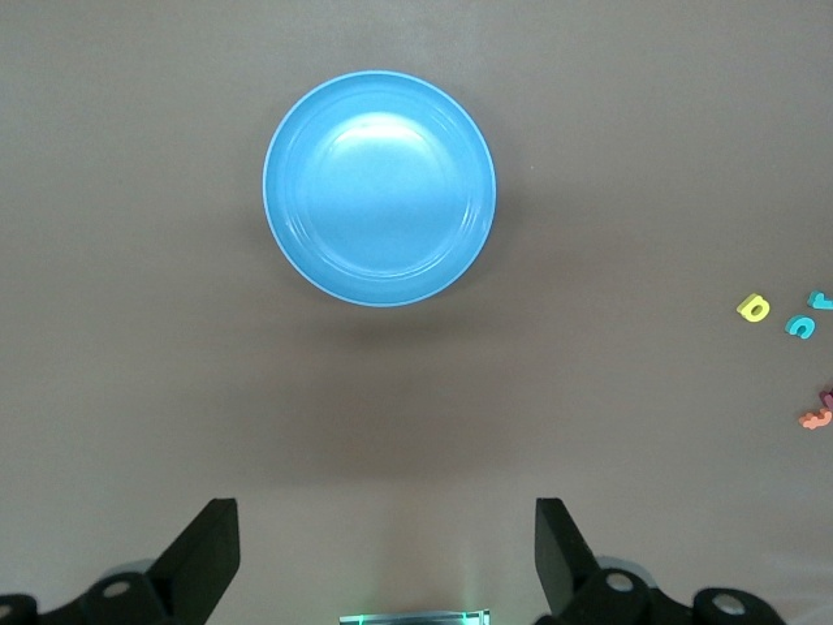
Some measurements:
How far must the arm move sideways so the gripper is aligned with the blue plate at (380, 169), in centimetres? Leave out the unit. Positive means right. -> -2.5
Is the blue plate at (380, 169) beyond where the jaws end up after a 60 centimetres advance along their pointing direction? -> no
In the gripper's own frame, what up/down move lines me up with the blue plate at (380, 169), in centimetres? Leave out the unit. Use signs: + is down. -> -16.6
